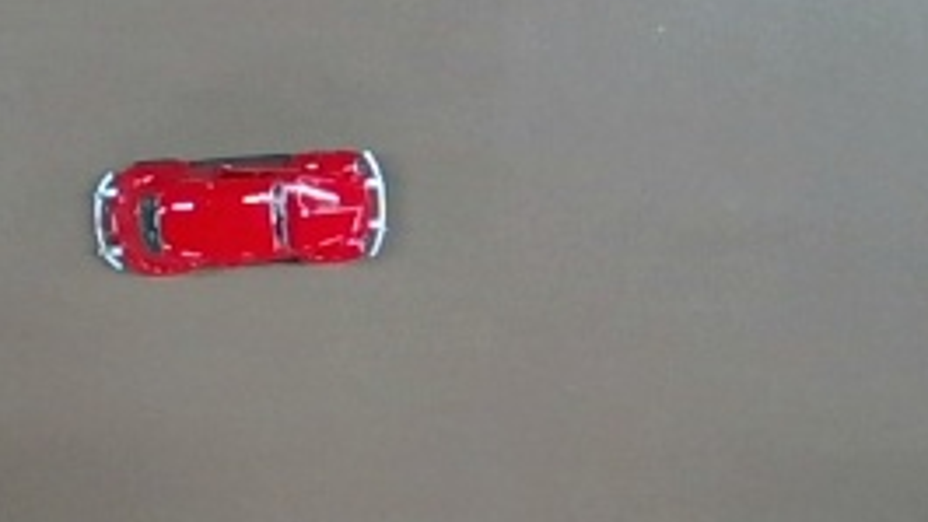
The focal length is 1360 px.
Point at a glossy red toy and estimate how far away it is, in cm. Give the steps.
Location: (299, 208)
Edges: (95, 222), (381, 203)
Apparent size = √((381 − 95)² + (222 − 203)²) = 287 px
True size ≈ 11.6 cm
Distance = focal length × true size ÷ apparent size = 1360 × 11.6 ÷ 287 = 55.0 cm
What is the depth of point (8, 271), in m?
0.566
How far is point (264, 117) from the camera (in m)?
0.555
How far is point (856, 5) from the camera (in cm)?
54.7
